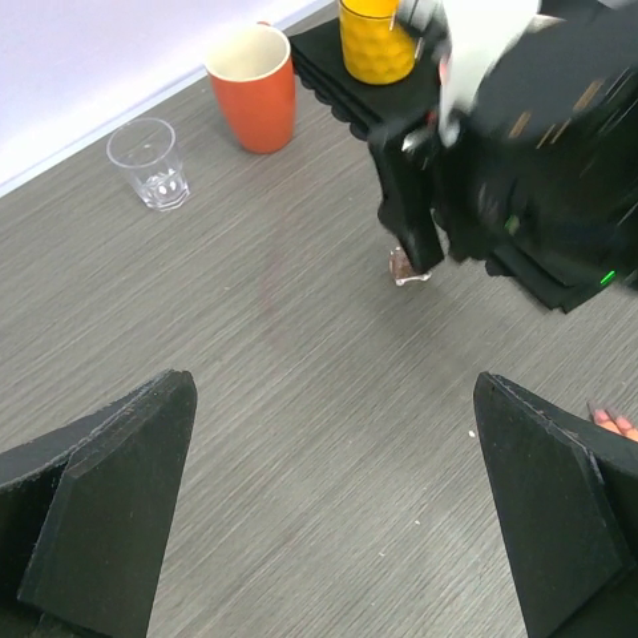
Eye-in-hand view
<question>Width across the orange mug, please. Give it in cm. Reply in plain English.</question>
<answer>Approximately 7.7cm.</answer>
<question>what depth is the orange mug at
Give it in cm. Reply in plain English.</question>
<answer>52.4cm from the camera.</answer>
